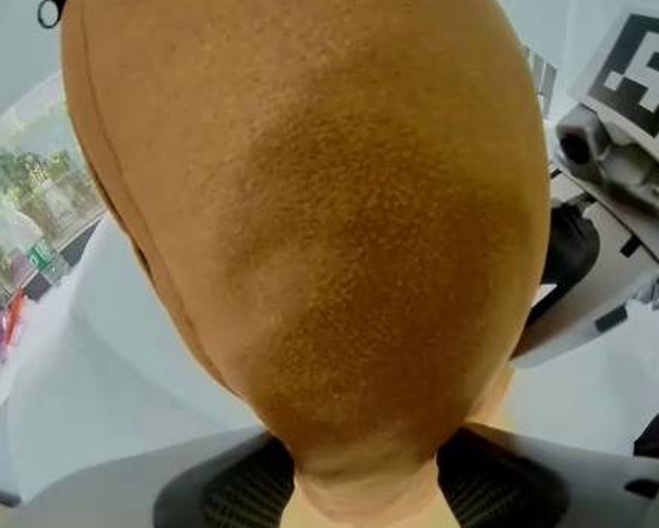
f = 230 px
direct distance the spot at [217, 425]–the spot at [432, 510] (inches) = 11
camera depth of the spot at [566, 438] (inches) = 6
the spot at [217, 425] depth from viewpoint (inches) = 9
